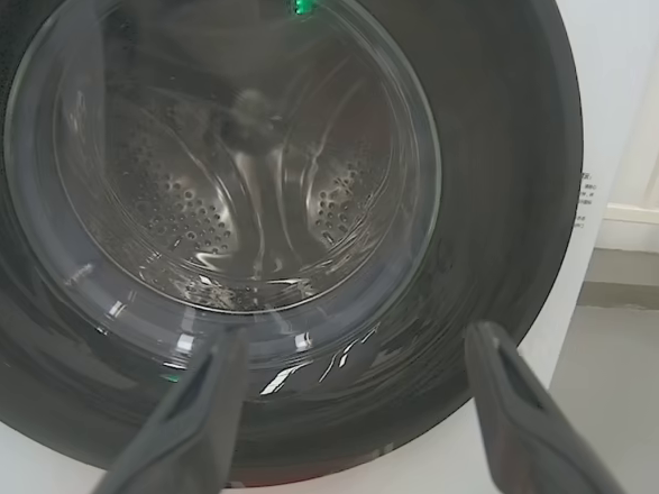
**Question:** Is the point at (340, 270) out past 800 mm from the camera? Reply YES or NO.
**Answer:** NO

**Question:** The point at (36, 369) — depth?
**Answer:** The point at (36, 369) sits about 400 mm away.

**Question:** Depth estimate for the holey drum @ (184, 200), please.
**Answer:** Approximately 432 mm.

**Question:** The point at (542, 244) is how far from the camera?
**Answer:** Close to 381 mm.

